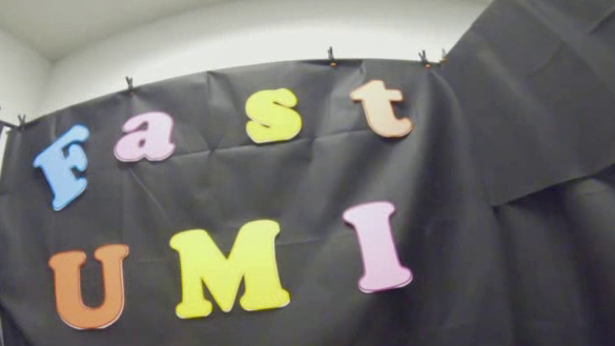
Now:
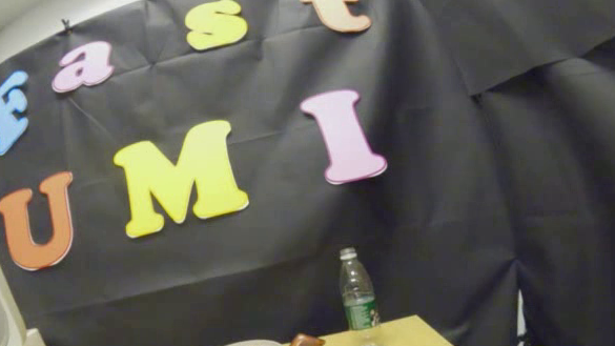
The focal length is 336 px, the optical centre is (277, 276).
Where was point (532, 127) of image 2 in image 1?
[541, 241]
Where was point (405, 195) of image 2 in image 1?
[425, 301]
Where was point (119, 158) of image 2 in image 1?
[175, 241]
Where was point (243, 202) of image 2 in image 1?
[284, 300]
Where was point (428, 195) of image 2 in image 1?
[444, 300]
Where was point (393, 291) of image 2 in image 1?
out of view
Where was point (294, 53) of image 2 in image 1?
[342, 157]
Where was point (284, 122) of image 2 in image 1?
[327, 228]
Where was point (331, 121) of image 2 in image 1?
[368, 233]
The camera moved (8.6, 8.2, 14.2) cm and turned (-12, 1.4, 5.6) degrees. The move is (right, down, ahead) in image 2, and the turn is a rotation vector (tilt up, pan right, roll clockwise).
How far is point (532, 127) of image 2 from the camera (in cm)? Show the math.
Same point in image 1: (541, 241)
Lens distortion: too large to triangulate
Depth ≈ 58.6 cm
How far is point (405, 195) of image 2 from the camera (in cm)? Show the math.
Same point in image 1: (425, 301)
Lens distortion: too large to triangulate
Depth ≈ 81.9 cm
